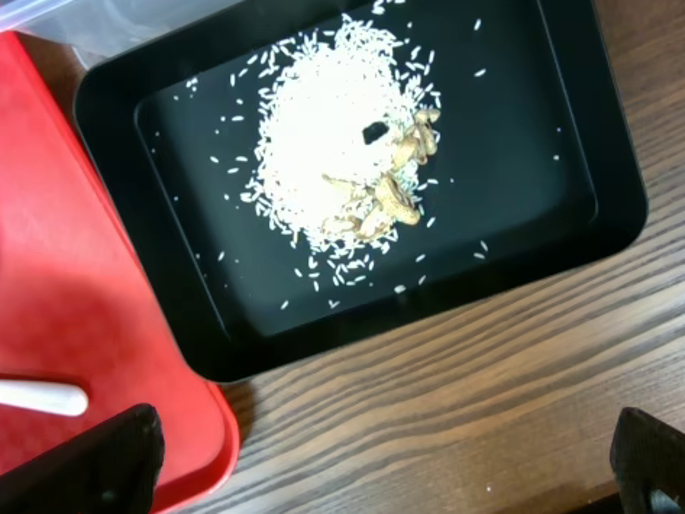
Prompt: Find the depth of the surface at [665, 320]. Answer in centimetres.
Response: about 27.5 centimetres

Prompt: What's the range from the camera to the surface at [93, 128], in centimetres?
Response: about 26.6 centimetres

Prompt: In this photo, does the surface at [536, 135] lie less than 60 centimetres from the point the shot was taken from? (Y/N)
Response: Y

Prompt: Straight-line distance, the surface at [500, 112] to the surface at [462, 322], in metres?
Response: about 0.130 metres

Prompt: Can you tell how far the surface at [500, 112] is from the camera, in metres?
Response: about 0.265 metres

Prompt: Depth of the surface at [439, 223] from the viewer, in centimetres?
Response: about 28.1 centimetres

